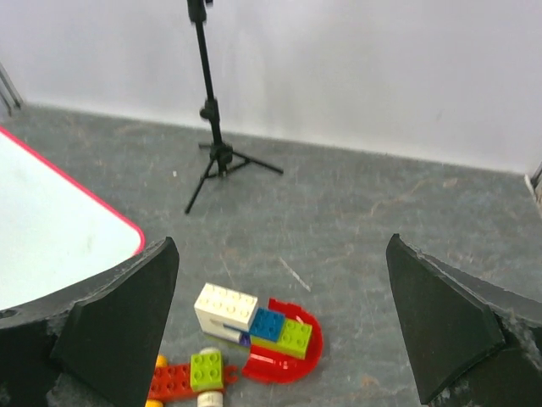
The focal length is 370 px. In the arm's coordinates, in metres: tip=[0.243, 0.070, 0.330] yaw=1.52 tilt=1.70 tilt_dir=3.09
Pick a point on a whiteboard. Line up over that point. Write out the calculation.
Whiteboard: pixel (27, 233)
Going straight down, the gripper lands: below the picture
Offset right in the picture ~ -0.315 m
Offset up in the picture ~ 0.200 m
Picture right, in the arm's axes = (cos(yaw), sin(yaw)) = (cos(1.52), sin(1.52)) = (0.051, 0.999)
Picture up, in the arm's axes = (-sin(yaw), cos(yaw)) = (-0.999, 0.051)
Move = offset right * picture right + offset up * picture up = -0.315 * (0.051, 0.999) + 0.200 * (-0.999, 0.051) = (-0.216, -0.304) m
Target = tip + move = (0.243, 0.070) + (-0.216, -0.304) = (0.027, -0.234) m
Distance to move = sqrt((-0.216)**2 + (-0.304)**2) = 0.373 m
Already lined up (within 0.02 m)? 0.373 >= 0.02, so no
